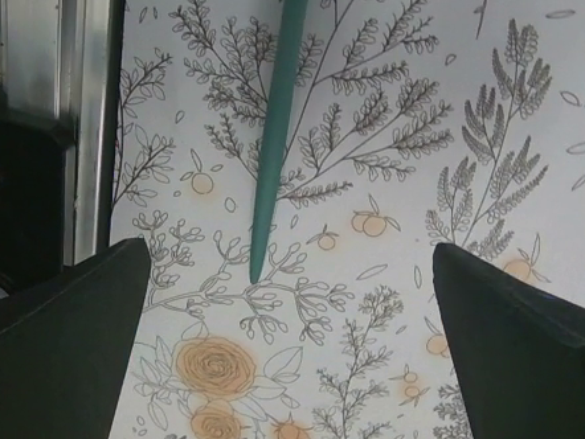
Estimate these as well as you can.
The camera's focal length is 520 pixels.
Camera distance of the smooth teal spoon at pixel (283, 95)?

About 17.7 cm.

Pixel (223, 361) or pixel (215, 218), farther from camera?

Pixel (223, 361).

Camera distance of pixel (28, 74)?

About 19.1 cm.

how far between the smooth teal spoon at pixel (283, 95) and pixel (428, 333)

About 12.1 cm.

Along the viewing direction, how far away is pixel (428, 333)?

About 22.6 cm.

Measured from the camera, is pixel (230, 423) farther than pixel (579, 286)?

Yes.

